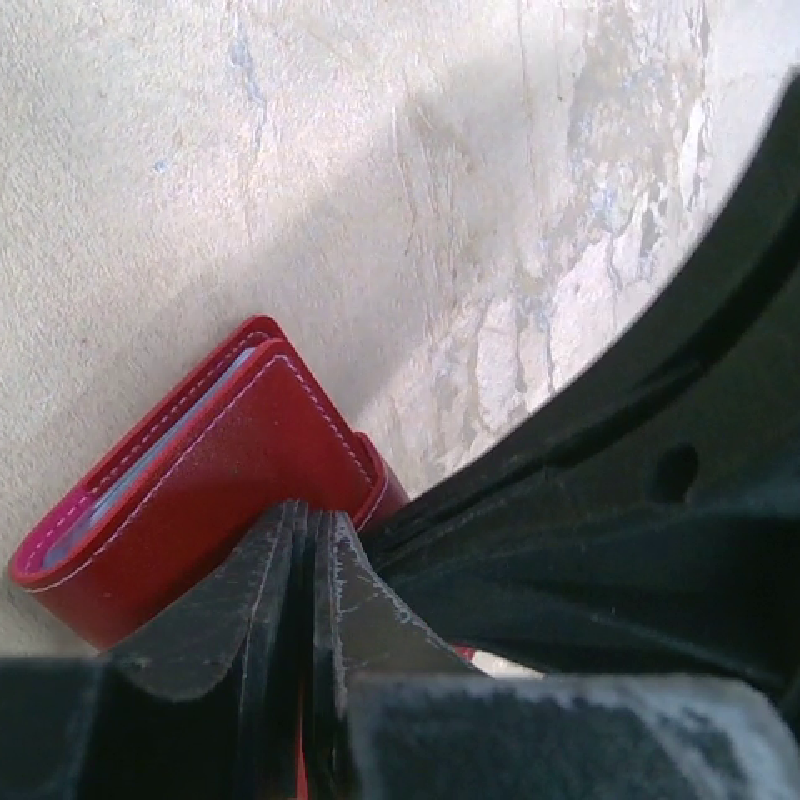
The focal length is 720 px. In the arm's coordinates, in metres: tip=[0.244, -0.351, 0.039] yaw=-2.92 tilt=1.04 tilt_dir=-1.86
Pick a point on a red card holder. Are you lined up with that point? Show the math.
Red card holder: at (244, 442)
Going straight down, the gripper lands at: (226, 505)
Offset right in the image ≈ -0.013 m, after correcting for the viewing angle (in raw pixels, the point is right of the landing spot)
Offset up in the image ≈ 0.016 m
Image right, in the arm's axes = (cos(yaw), sin(yaw)) = (cos(-2.92), sin(-2.92)) = (-0.976, -0.220)
Image up, in the arm's axes = (-sin(yaw), cos(yaw)) = (0.220, -0.976)
Move = offset right × image right + offset up × image up = -0.013 × (-0.976, -0.220) + 0.016 × (0.220, -0.976) = (0.016, -0.013) m
New position = tip + move = (0.244, -0.351) + (0.016, -0.013) = (0.260, -0.364) m
Length of the move = √(0.016² + (-0.013)²) = 0.021 m
Lined up (within 0.02 m)? 0.021 ≥ 0.02, so no
